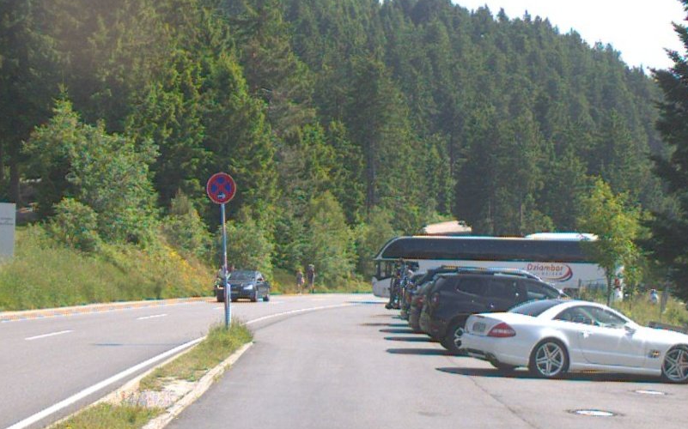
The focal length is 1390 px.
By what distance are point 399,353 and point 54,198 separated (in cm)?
4560

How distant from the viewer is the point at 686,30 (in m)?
38.9

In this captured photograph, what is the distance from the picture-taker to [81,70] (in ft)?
254

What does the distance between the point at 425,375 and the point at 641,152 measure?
16.9 metres

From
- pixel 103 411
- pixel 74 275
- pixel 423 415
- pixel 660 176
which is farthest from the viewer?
pixel 74 275

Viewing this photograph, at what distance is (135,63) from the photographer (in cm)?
8009

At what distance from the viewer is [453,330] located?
27748 millimetres

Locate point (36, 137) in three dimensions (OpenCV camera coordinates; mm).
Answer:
(-15474, -3688, 69834)

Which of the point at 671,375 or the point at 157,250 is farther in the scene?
the point at 157,250

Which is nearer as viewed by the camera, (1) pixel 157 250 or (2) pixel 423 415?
(2) pixel 423 415

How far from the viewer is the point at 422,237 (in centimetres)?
7257

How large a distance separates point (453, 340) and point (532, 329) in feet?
15.2

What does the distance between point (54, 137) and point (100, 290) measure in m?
11.4

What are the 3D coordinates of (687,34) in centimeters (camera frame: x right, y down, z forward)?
(954, -475, 3886)

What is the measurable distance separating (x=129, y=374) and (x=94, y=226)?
1807 inches

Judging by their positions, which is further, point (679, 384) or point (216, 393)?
point (679, 384)

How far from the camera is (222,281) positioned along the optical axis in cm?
7656

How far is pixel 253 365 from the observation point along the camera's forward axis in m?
22.9

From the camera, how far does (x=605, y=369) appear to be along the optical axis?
23.6m

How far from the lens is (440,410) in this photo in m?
16.6

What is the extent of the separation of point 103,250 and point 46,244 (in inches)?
176

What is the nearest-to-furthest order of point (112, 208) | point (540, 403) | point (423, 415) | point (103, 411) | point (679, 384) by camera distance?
1. point (103, 411)
2. point (423, 415)
3. point (540, 403)
4. point (679, 384)
5. point (112, 208)

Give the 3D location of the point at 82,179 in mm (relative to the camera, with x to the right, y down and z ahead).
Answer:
(-12892, -1627, 68216)
